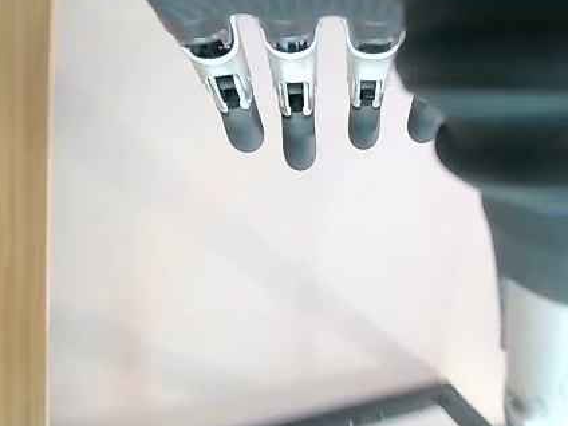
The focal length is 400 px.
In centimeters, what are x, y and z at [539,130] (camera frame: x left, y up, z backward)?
(-3.5, 1.1, -5.1)

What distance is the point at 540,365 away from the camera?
0.229 ft

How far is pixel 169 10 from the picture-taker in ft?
0.242

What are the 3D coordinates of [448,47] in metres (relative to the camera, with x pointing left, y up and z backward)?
(-0.022, 0.022, -0.052)

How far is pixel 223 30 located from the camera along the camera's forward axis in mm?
81

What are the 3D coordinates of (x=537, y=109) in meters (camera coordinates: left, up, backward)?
(-0.033, 0.013, -0.049)

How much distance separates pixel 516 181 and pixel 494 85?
0.014 meters

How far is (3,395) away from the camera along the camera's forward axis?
0.912ft

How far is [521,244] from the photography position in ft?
0.206

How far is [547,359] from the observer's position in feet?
0.226

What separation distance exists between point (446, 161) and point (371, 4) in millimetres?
28

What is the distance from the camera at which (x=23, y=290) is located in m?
0.264

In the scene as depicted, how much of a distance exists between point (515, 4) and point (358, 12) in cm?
2.5

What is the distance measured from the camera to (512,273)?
68 mm

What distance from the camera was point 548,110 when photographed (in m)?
0.048
